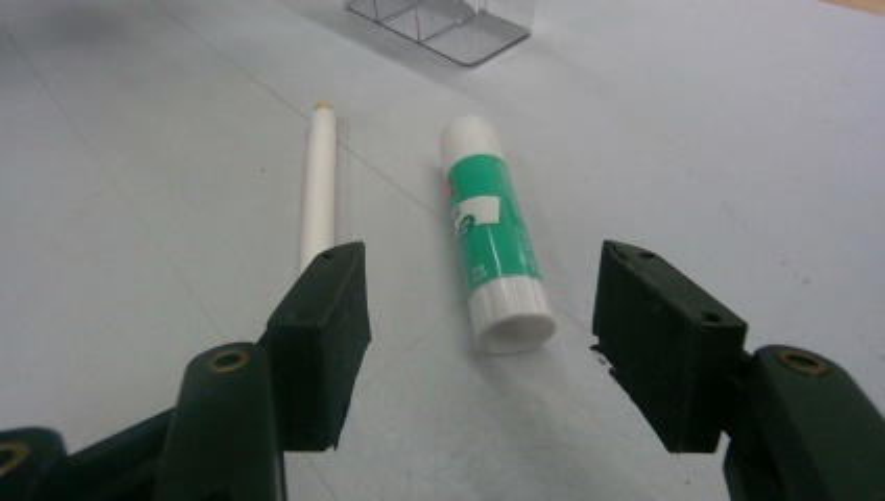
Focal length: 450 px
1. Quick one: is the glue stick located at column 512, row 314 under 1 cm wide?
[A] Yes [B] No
[B] No
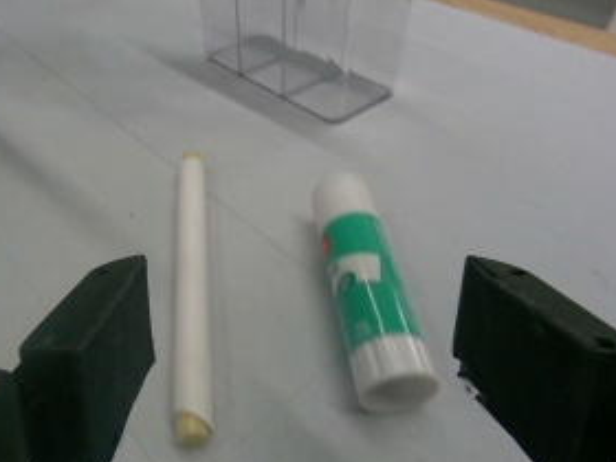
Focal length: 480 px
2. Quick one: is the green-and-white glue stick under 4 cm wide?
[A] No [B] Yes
[B] Yes
